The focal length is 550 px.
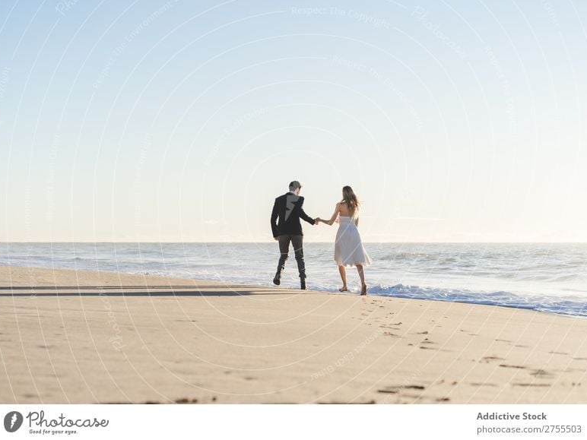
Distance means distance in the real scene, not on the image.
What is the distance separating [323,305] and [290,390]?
520 centimetres

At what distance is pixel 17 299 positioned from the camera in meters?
8.73

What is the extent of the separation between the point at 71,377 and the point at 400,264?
2287 centimetres

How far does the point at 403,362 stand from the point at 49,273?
1276 centimetres

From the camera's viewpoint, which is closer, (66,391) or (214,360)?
(66,391)

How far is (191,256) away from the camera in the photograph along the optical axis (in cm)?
4136

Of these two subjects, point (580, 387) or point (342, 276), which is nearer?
point (580, 387)

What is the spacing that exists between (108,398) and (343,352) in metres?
2.45

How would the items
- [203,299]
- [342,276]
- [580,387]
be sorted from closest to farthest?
[580,387] < [203,299] < [342,276]

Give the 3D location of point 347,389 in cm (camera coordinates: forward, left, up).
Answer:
(436, -43, -135)

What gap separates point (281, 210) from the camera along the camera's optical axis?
12.7 meters

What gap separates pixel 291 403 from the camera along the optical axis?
13.3 ft

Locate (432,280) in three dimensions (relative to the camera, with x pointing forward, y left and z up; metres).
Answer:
(18.10, -4.59, -2.01)

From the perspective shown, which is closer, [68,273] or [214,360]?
[214,360]

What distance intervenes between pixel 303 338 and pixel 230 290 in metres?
5.65

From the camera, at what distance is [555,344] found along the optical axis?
6714mm

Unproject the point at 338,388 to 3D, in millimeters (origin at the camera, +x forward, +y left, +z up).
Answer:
(4355, -360, -1344)

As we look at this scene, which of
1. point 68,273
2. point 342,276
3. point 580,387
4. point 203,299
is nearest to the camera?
point 580,387

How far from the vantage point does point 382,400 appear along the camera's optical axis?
420cm

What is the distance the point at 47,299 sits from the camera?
8.72m

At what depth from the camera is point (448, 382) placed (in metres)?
4.70

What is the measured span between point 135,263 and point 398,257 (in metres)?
14.8

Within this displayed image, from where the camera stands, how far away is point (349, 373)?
4.78 m
